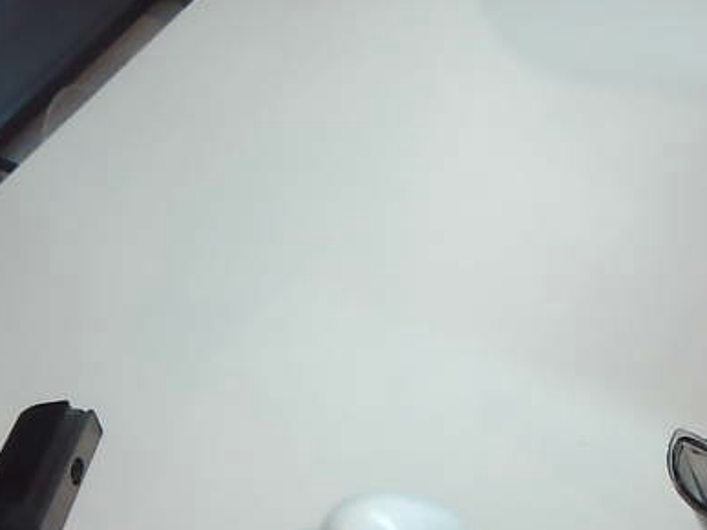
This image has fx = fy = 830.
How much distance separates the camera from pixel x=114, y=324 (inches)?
20.4
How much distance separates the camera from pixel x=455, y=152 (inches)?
18.8
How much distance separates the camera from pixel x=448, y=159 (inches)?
18.7
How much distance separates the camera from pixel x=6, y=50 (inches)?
106.8
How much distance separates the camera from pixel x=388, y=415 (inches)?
14.8
